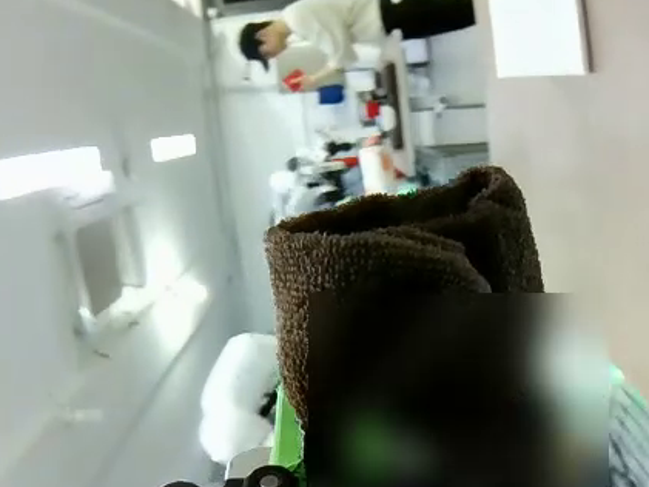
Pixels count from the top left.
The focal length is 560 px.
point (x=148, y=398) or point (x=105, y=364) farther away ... Point (x=148, y=398)
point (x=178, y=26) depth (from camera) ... 5.29 m
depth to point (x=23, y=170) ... 2.50 m
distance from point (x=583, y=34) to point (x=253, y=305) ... 5.94 m
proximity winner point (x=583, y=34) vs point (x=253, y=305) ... Point (x=583, y=34)
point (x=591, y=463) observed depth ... 0.09 m
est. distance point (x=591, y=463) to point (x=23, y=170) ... 2.88 m
